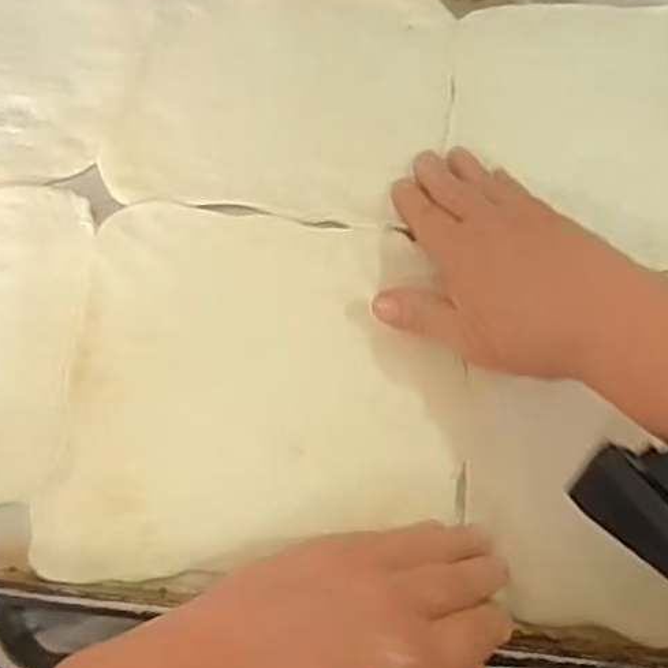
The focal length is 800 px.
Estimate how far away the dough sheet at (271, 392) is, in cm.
39.2
